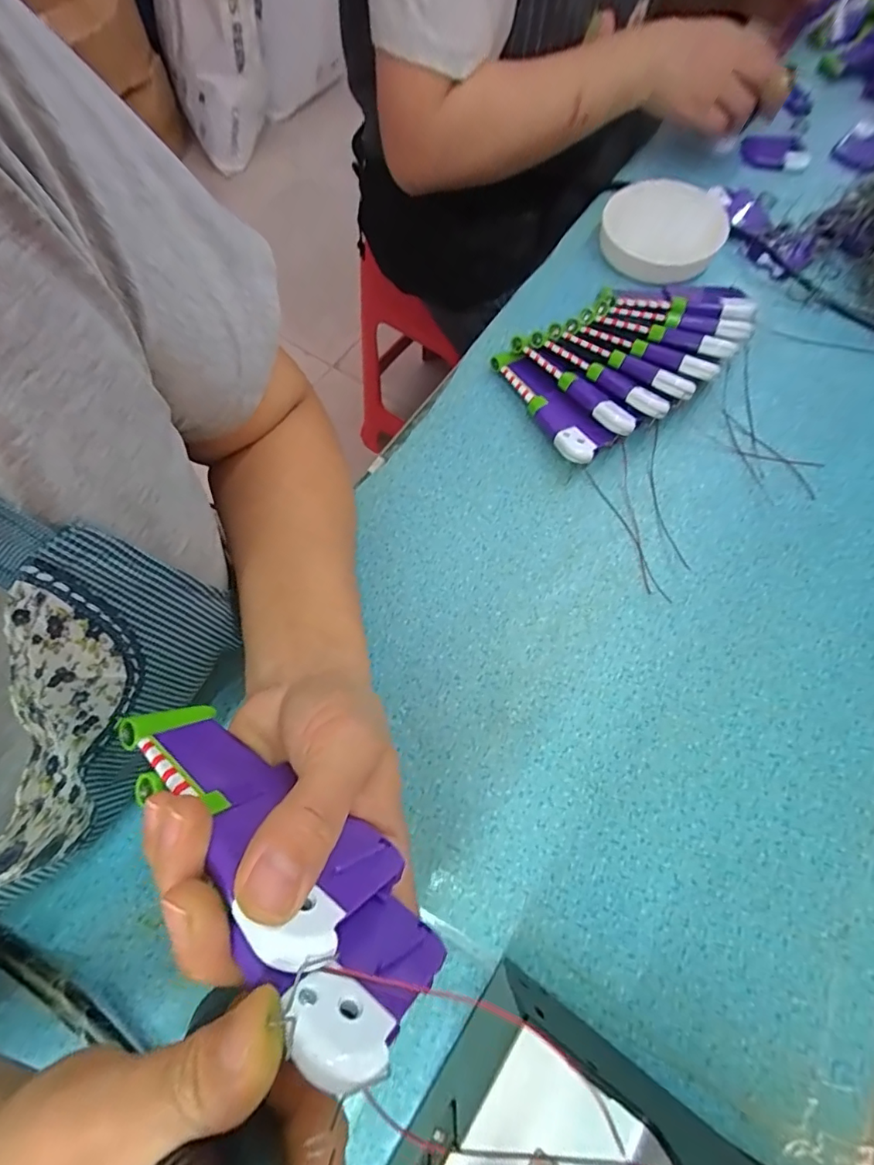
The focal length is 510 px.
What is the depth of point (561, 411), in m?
0.381
